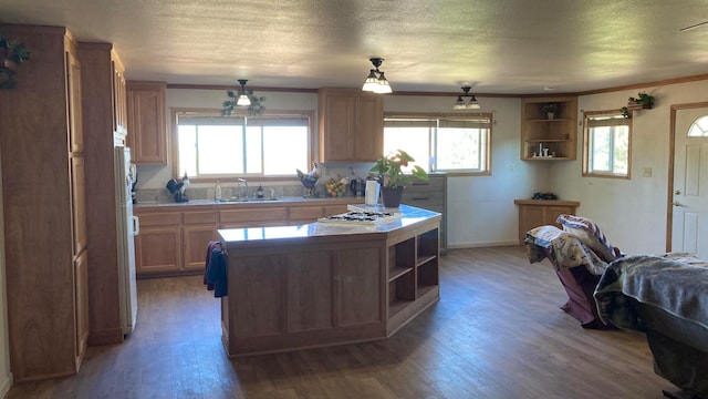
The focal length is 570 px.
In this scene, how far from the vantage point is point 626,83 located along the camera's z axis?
696 cm

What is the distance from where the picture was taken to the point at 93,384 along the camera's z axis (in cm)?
361

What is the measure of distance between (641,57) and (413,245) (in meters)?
2.56

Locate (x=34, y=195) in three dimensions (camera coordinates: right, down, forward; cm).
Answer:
(-203, -2, 362)

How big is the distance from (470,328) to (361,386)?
1.46 m

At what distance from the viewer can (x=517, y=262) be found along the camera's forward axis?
735cm

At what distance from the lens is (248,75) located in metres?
6.09

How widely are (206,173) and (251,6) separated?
4.36 m

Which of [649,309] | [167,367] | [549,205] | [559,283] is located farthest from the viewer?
[549,205]

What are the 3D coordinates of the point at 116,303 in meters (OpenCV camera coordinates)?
(-1.82, 0.79, 4.36)

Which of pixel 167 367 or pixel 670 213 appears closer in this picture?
pixel 167 367

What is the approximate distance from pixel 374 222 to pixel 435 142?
383cm

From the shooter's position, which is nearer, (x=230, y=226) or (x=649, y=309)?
(x=649, y=309)

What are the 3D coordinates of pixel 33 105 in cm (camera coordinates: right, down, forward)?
(-201, -59, 357)

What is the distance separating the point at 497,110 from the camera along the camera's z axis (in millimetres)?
8406

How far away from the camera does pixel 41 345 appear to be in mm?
3695

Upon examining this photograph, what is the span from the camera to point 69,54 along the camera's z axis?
3773 mm

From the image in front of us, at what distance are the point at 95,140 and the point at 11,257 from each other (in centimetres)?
103

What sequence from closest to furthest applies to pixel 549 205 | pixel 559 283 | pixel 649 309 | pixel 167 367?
pixel 649 309 → pixel 167 367 → pixel 559 283 → pixel 549 205

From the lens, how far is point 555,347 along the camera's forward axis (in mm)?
4258

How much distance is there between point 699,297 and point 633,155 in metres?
4.98

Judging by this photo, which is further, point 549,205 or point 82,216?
point 549,205

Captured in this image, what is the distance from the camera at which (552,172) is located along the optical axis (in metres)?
8.62
